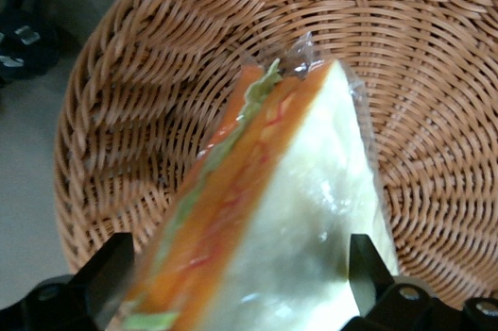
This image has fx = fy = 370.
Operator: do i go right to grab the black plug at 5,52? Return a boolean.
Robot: False
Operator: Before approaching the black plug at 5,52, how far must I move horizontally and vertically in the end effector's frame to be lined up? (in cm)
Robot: Left: 12.2 cm, up: 8.3 cm.
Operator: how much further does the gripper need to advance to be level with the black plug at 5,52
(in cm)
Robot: 3.5 cm.
